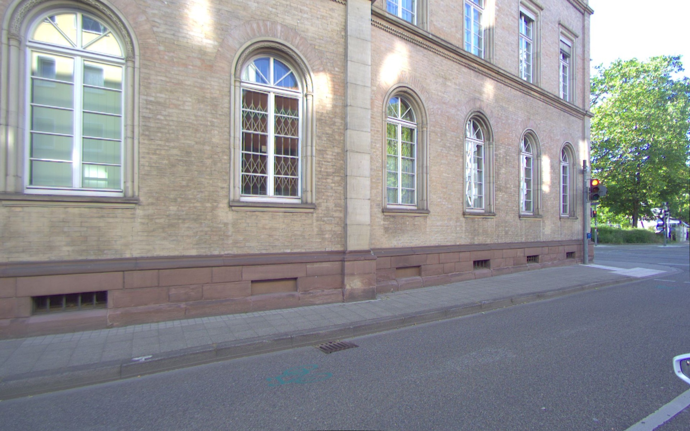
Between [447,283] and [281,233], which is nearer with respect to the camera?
[281,233]

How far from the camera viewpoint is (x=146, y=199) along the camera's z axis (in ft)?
17.6

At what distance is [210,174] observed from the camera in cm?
581

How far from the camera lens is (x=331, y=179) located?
6836mm

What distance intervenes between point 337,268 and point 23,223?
4.69m

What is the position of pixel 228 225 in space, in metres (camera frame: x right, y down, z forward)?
(-1.98, 0.11, 5.91)

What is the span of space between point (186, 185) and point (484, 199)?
8291 mm

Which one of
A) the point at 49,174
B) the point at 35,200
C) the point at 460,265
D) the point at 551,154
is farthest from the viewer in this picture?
the point at 551,154

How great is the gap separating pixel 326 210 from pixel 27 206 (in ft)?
14.4

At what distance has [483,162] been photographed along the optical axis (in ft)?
34.9

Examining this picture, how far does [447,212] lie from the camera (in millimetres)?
9347

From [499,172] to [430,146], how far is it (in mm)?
3256

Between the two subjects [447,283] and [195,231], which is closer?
[195,231]

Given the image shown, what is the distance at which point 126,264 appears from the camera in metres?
5.16

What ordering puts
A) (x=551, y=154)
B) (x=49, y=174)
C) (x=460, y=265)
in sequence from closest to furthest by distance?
(x=49, y=174)
(x=460, y=265)
(x=551, y=154)

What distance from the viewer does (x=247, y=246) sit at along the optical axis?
6097mm

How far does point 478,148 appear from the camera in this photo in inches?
422

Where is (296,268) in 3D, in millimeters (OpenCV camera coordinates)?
(-932, 881, 6460)

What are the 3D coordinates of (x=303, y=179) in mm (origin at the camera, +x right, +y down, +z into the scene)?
(-834, -704, 6657)

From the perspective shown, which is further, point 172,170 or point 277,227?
point 277,227

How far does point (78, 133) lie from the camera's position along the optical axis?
5204 millimetres

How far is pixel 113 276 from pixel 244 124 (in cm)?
316

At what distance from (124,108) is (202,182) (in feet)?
4.83
